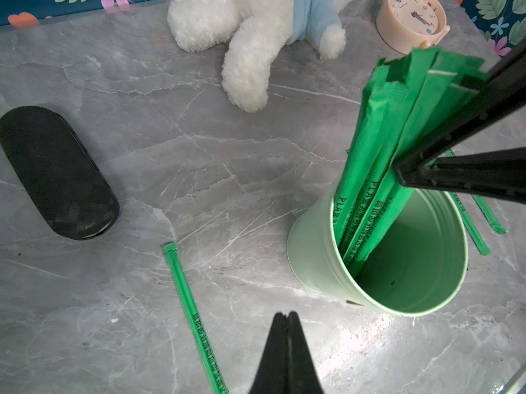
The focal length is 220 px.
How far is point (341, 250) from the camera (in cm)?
17.9
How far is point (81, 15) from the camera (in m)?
0.331
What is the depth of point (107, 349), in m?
0.226
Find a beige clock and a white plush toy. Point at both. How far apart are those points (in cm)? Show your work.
Beige clock: at (410, 21), depth ≈ 41.8 cm
White plush toy: at (264, 25), depth ≈ 28.8 cm
Gap across the image ≈ 28.3 cm
Depth gap = 41.8 - 28.8 = 13.0 cm
Total distance = √(gap across the image² + depth gap²) = √(28.3² + 13.0²) = 31.1 cm
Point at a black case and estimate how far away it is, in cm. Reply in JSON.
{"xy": [68, 190], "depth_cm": 23.0}
